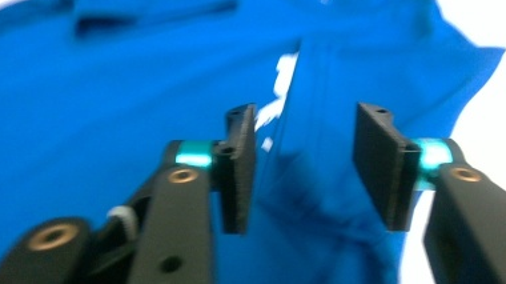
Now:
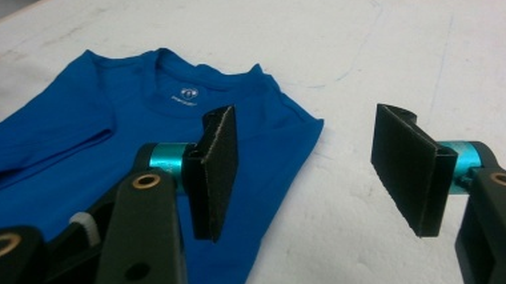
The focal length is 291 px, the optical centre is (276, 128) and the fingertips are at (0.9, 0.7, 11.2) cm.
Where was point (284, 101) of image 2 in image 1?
[443, 19]
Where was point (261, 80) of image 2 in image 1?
out of view
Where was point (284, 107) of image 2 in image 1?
[443, 26]
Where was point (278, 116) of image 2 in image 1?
[435, 35]
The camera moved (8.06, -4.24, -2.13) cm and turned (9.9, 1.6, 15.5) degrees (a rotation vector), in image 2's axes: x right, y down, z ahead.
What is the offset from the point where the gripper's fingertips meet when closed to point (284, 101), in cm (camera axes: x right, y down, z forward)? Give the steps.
Match in image 1: (443, 19)
Lens distortion: small
With the camera's turn undone = (443, 19) rotated by (-9.9, -1.6, -15.5) degrees = (397, 38)
Shift in x = 397 - 284 = 113 px
Pixels from centre = 397 - 276 = 121 px
Depth = (focal length * move right - pixels from centre * move ahead) / shift = (291 * 8.06 - 121 * (-2.13)) / 113 = (2345.46 - (-257.73)) / 113 = 2603.19 / 113 = 23.0 cm
Right of the camera = (x - centre x) * depth / focal length = (284 - 276) * 23.0 / 291 = 0.6 cm
Down from the camera = (y - centre y) * depth / focal length = (101 - 128) * 23.0 / 291 = -2.1 cm
From the fingertips = (right, down, depth) - fingertips = (0.6, -2.1, 23.0) - (0.9, 0.7, 11.2) = (-0.3, -2.8, 11.8) cm
Is that point where the fingertips would close? no
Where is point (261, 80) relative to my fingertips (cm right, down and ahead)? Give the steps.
Match in image 1: out of view, so can't triangulate
Depth ~ 24.4 cm
Right of the camera = (x - centre x) * depth / focal length = (261 - 276) * 24.4 / 291 = -1.3 cm
Down from the camera = (y - centre y) * depth / focal length = (80 - 128) * 24.4 / 291 = -4.0 cm
From the fingertips = (right, down, depth) - fingertips = (-1.3, -4.0, 24.4) - (0.9, 0.7, 11.2) = (-2.2, -4.7, 13.2) cm
Is that point where the fingertips would close? no
